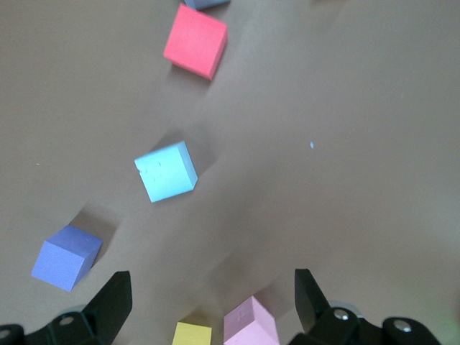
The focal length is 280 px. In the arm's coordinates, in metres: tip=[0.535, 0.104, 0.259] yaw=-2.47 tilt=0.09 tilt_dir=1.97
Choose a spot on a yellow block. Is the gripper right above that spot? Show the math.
Yellow block: at (189, 334)
Where the gripper would land: (227, 177)
Offset right in the picture ≈ -0.068 m
Offset up in the picture ≈ -0.262 m
Picture right, in the arm's axes = (cos(yaw), sin(yaw)) = (cos(-2.47), sin(-2.47)) = (-0.783, -0.622)
Picture up, in the arm's axes = (-sin(yaw), cos(yaw)) = (0.622, -0.783)
Move = offset right × picture right + offset up × picture up = -0.068 × (-0.783, -0.622) + (-0.262) × (0.622, -0.783) = (-0.110, 0.247) m
Goal = tip + move = (0.535, 0.104) + (-0.110, 0.247) = (0.425, 0.351) m
Length of the move = √((-0.110)² + 0.247²) = 0.270 m
Lined up (within 0.02 m)? 0.270 ≥ 0.02, so no
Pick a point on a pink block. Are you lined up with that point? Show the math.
Pink block: at (197, 39)
Where the gripper would land: (227, 177)
Offset right in the picture ≈ -0.031 m
Offset up in the picture ≈ 0.180 m
Picture right, in the arm's axes = (cos(yaw), sin(yaw)) = (cos(-2.47), sin(-2.47)) = (-0.783, -0.622)
Picture up, in the arm's axes = (-sin(yaw), cos(yaw)) = (0.622, -0.783)
Move = offset right × picture right + offset up × picture up = -0.031 × (-0.783, -0.622) + 0.180 × (0.622, -0.783) = (0.136, -0.122) m
Goal = tip + move = (0.535, 0.104) + (0.136, -0.122) = (0.671, -0.018) m
Length of the move = √(0.136² + (-0.122)²) = 0.183 m
Lined up (within 0.02 m)? 0.183 ≥ 0.02, so no
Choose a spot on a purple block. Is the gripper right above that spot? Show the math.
Purple block: at (67, 254)
Where the gripper would land: (227, 177)
Offset right in the picture ≈ -0.223 m
Offset up in the picture ≈ -0.095 m
Picture right, in the arm's axes = (cos(yaw), sin(yaw)) = (cos(-2.47), sin(-2.47)) = (-0.783, -0.622)
Picture up, in the arm's axes = (-sin(yaw), cos(yaw)) = (0.622, -0.783)
Move = offset right × picture right + offset up × picture up = -0.223 × (-0.783, -0.622) + (-0.095) × (0.622, -0.783) = (0.116, 0.213) m
Goal = tip + move = (0.535, 0.104) + (0.116, 0.213) = (0.651, 0.317) m
Length of the move = √(0.116² + 0.213²) = 0.243 m
Lined up (within 0.02 m)? 0.243 ≥ 0.02, so no
